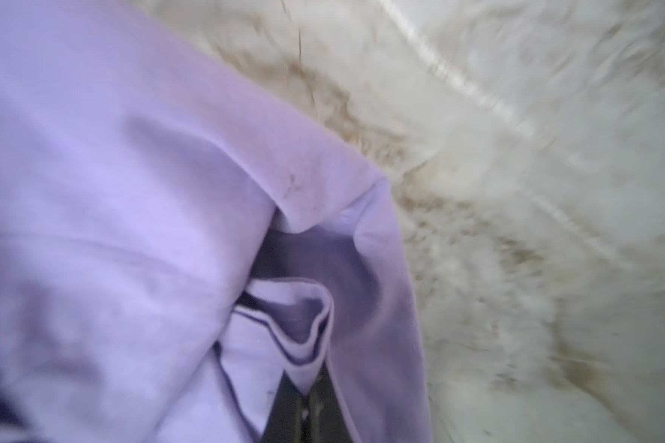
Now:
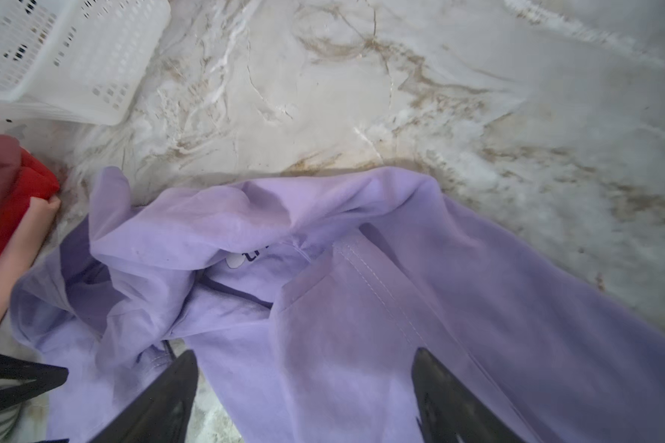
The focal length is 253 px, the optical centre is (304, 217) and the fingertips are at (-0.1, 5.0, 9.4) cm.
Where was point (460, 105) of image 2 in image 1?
[382, 150]
